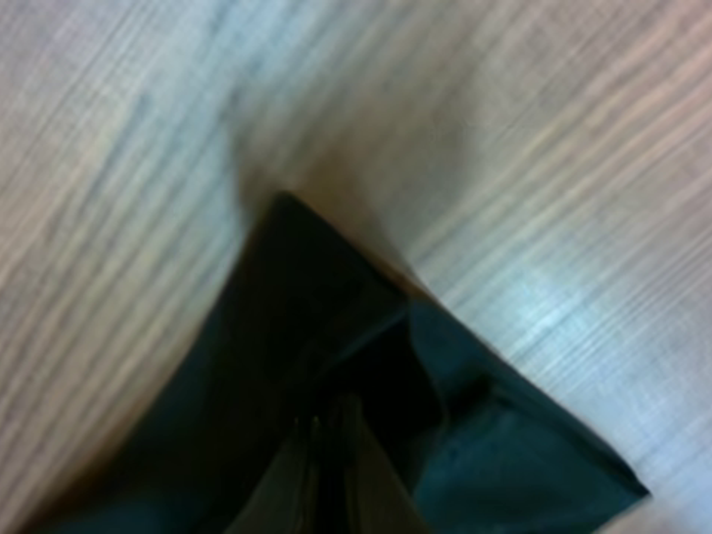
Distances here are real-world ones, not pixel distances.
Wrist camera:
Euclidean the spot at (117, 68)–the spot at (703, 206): 9.3 inches.
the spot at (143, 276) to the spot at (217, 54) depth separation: 1.1 inches.
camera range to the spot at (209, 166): 7.2 inches.
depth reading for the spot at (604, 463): 9.4 inches.
